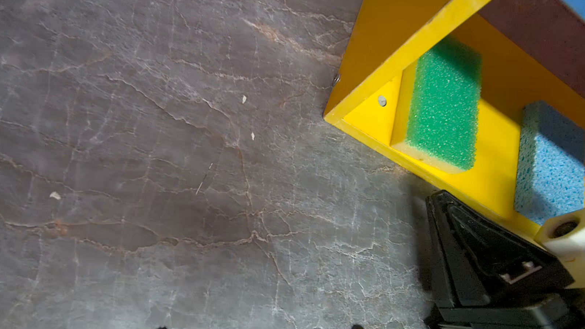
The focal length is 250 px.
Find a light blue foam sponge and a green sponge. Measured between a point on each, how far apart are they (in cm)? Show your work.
Light blue foam sponge: at (549, 194), depth: about 24.4 cm
Green sponge: at (434, 132), depth: about 20.6 cm
Gap across the image: about 14.9 cm
Depth gap = 24.4 - 20.6 = 3.8 cm
Straight-line distance = sqrt(gap across the image^2 + depth gap^2) = sqrt(14.9^2 + 3.8^2) = 15.4 cm
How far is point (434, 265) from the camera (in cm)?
19.1
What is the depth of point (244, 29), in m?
0.207
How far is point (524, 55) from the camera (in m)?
0.288
